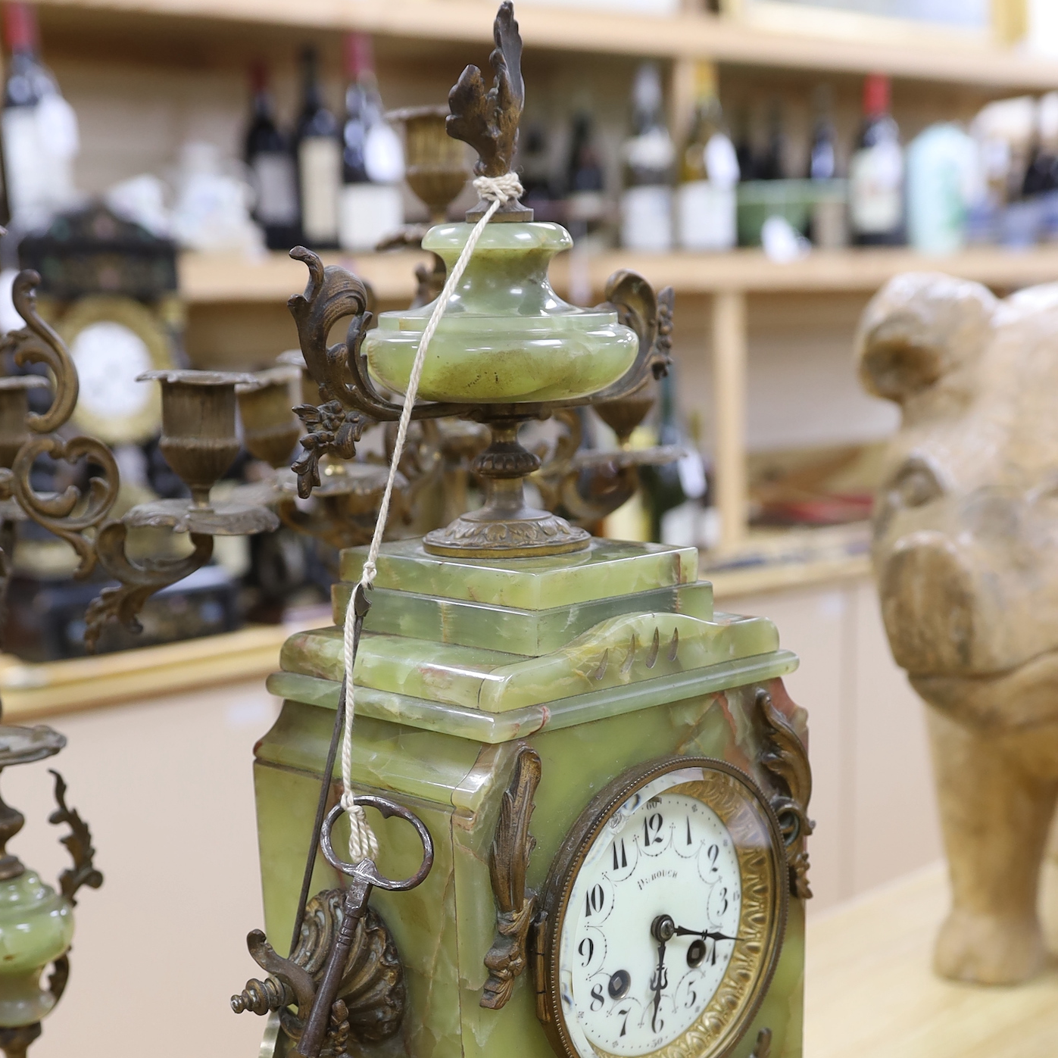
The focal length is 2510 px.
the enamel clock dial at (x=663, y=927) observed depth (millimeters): 740
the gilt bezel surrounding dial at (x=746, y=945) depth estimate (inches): 30.4
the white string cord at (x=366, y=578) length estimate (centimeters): 19.4
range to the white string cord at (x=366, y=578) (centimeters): 71.4
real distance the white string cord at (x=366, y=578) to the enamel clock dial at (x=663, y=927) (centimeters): 13.4
